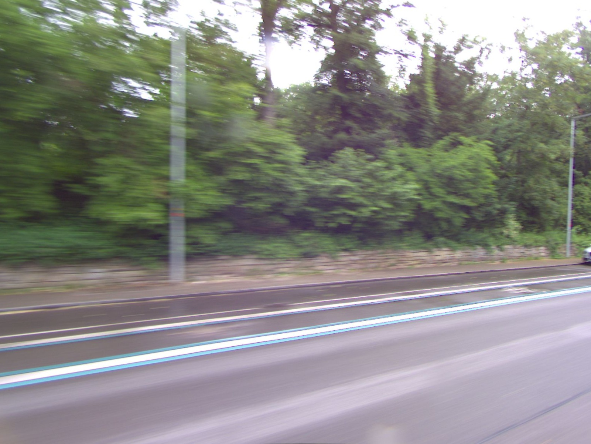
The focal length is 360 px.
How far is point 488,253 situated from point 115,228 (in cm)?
1721

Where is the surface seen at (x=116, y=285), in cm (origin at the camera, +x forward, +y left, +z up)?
(986, 478, -163)

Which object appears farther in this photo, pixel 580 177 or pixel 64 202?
pixel 580 177

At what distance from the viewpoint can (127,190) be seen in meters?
10.0

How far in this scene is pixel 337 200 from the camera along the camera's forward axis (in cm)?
1383

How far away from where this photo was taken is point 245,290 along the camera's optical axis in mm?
9741

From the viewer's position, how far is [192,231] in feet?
35.8

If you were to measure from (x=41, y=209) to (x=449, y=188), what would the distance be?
1500cm

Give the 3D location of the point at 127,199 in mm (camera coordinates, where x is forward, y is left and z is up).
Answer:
(9930, 4513, 574)

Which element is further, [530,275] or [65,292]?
[530,275]

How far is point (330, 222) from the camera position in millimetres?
13205

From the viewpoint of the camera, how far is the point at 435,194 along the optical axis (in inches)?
624

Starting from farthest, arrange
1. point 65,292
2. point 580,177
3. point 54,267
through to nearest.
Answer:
point 580,177, point 54,267, point 65,292

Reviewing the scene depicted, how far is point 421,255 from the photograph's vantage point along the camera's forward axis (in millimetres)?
16069

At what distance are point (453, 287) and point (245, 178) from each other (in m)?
6.94

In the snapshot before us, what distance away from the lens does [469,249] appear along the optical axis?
58.6 ft

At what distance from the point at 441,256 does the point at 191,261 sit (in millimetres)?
11460

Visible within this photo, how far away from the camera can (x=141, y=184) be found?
9.98m

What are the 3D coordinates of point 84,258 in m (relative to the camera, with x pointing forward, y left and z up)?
(9.86, 5.61, -0.92)

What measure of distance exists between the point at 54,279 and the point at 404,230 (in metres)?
12.8

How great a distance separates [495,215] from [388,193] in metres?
9.07

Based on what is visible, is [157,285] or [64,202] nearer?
[157,285]

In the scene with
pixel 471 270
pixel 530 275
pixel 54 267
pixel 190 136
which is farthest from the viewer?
pixel 471 270
